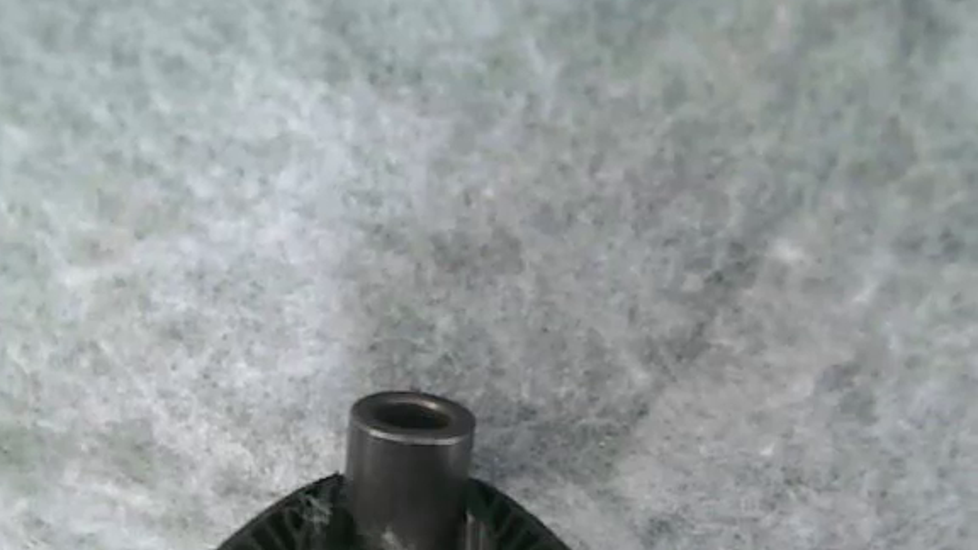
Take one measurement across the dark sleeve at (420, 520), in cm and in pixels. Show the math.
Actual size ≈ 1.7 cm
Edges: (354, 516), (467, 523)
Size in the image = sqrt((467 - 354)^2 + (523 - 516)^2) = 113 px
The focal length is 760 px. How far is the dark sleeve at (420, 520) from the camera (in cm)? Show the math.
Distance = focal length * actual size / size in the image = 760 * 1.7 / 113 = 11.4 cm
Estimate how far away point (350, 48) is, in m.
0.104
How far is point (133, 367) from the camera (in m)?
0.125
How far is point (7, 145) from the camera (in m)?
0.110
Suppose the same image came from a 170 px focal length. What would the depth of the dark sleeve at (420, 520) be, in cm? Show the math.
Distance = focal length * actual size / size in the image = 170 * 1.7 / 113 = 2.6 cm
